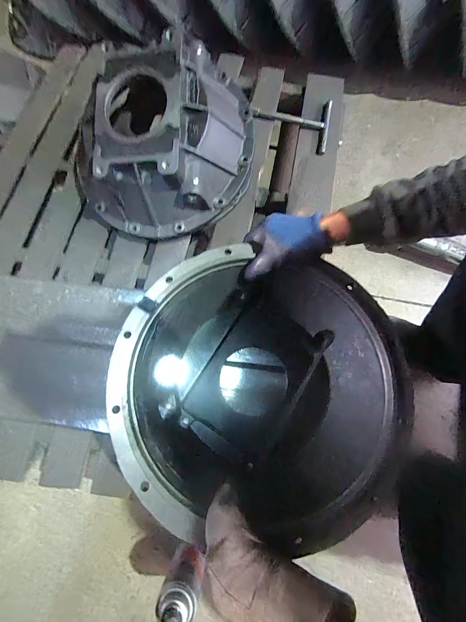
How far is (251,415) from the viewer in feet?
1.51

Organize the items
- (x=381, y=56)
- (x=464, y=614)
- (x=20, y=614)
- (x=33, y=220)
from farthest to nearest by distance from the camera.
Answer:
(x=381, y=56) > (x=33, y=220) > (x=20, y=614) > (x=464, y=614)

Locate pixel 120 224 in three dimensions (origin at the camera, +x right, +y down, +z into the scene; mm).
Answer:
(-241, -186, 589)

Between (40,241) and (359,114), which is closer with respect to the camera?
(40,241)

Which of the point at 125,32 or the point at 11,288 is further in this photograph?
the point at 125,32

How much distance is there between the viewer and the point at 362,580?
1.666 feet

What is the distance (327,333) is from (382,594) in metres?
0.49

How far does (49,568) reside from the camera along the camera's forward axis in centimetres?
52.0

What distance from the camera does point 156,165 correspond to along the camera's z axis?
476 mm

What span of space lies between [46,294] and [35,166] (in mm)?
389

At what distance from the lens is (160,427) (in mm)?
389

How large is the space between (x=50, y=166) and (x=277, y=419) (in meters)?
0.80

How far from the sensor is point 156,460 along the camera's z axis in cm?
35.4

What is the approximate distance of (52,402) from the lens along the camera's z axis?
473mm

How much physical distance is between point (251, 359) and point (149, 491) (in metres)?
0.25

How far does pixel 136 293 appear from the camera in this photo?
53.5cm

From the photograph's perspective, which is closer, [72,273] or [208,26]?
[72,273]

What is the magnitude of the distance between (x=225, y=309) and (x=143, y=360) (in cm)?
15.9

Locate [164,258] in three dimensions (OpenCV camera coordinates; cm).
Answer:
(-15.2, -11.7, 61.0)

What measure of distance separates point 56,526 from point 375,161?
113.7 cm

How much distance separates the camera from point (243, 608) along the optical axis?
26.2cm

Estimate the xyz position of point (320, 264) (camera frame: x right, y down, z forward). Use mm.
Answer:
(131, -70, 410)

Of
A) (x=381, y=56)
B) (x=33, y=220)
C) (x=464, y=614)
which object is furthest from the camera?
(x=381, y=56)
